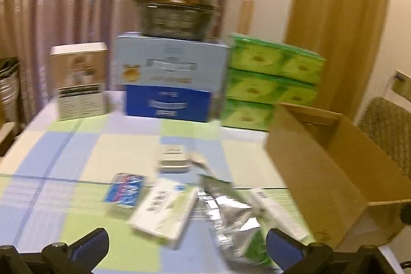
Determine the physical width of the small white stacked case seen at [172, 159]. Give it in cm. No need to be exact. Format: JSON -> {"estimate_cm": 6}
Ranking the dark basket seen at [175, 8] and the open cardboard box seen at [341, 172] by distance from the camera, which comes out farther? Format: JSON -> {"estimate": "dark basket"}
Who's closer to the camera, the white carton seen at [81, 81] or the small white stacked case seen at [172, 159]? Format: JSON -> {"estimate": "small white stacked case"}
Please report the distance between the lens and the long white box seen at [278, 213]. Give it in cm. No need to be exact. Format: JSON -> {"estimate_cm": 36}
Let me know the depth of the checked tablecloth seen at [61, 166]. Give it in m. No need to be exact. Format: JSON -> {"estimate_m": 0.43}
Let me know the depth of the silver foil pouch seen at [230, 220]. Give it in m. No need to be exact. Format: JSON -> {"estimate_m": 0.34}
